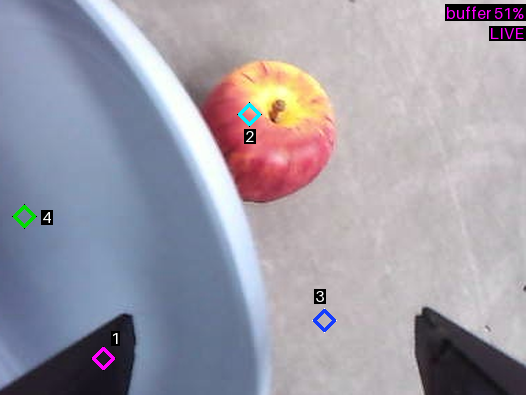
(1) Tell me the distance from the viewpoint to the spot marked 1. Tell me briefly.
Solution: I'd estimate 109 mm.
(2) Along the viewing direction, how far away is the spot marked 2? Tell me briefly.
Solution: Estimated at 323 mm.
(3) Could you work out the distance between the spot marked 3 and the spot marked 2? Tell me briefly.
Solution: Just about 134 mm.
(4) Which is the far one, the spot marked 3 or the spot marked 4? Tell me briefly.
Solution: The spot marked 3 lies farther out.
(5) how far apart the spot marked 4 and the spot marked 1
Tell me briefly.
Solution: Approximately 130 mm.
